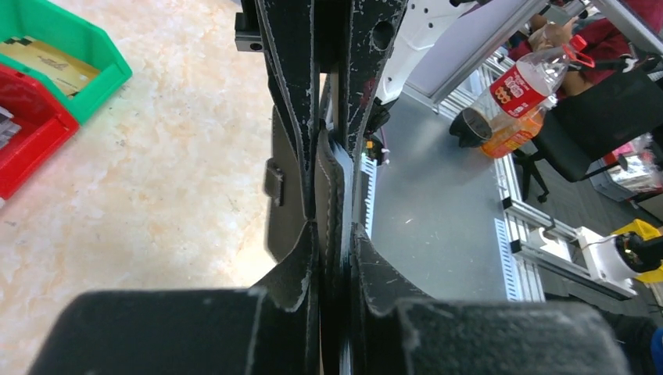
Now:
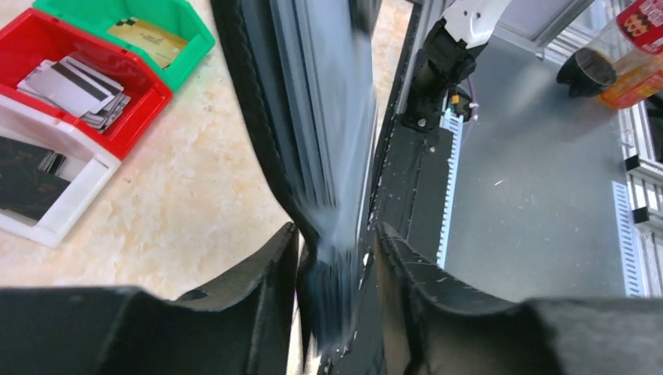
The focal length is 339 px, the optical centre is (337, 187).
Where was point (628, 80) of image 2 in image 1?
[500, 136]
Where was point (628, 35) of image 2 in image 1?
[498, 102]
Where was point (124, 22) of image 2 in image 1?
[16, 40]
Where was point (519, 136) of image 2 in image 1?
[423, 179]
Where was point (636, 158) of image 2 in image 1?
[509, 199]
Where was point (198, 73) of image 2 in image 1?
[109, 105]
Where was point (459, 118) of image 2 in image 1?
[373, 161]
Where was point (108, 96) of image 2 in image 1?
out of view
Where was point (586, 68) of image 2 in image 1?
[471, 124]
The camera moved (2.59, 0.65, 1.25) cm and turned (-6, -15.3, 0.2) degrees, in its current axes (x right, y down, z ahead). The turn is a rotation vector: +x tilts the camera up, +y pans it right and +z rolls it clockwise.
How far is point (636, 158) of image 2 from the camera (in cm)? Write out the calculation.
Same point in image 1: (509, 199)
Lens distortion: small
Corrected for the turn = (509, 199) rotated by (6, 15.3, -0.2) degrees = (645, 161)
Parallax in x = 645 − 636 = 9 px, too small to triangulate
Depth by eye ≈ 69.5 cm
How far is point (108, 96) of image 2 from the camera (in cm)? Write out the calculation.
Same point in image 1: out of view, so can't triangulate
Depth by eye ≈ 45.2 cm
